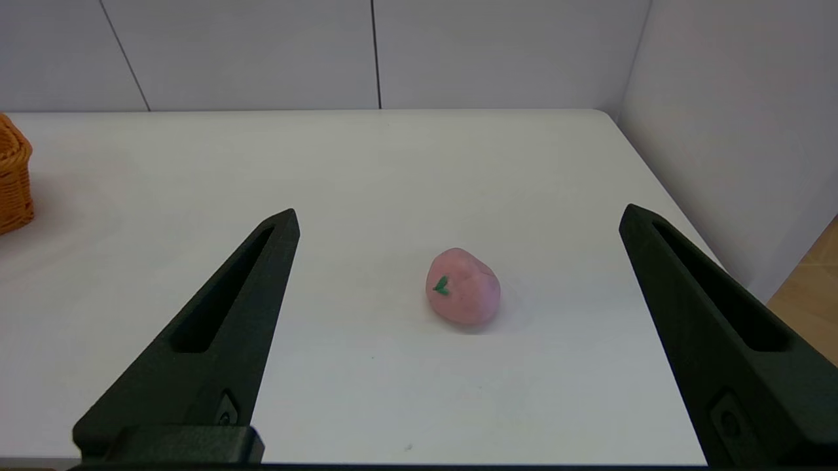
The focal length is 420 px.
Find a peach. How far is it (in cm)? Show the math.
Position in the image: (462, 286)
Endpoints: (429, 269), (497, 312)
Size in the image = sqrt((497 - 429)^2 + (312 - 269)^2) = 80 px
Real size ≈ 6.5 cm
Depth = focal length * real size / size in the image = 420 * 6.5 / 80 = 34.1 cm
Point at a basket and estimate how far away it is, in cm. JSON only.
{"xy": [15, 173], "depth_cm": 44.7}
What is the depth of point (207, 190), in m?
0.537
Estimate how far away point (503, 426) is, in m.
0.286
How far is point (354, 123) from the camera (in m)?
0.681
